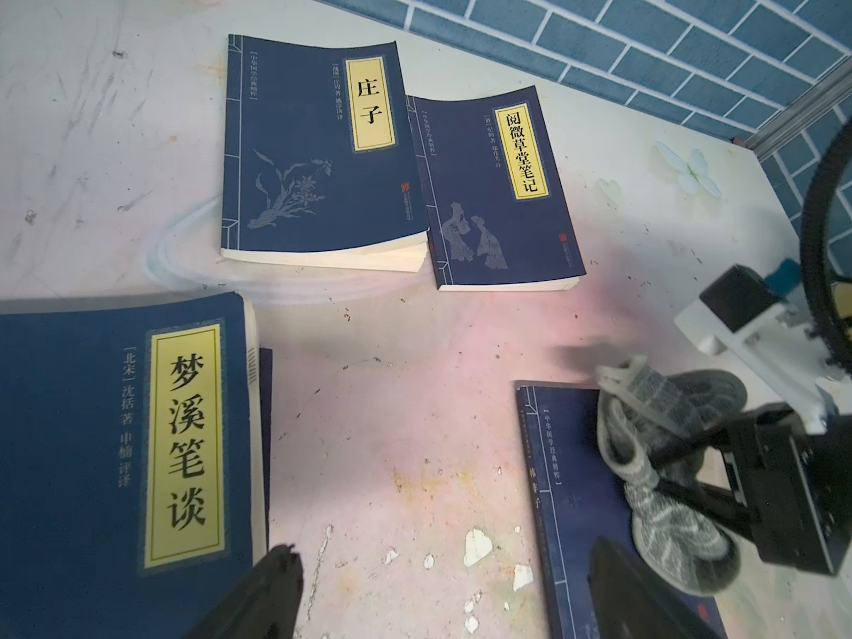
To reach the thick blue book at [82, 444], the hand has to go left.
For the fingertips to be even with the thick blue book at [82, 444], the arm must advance 0.050 meters.
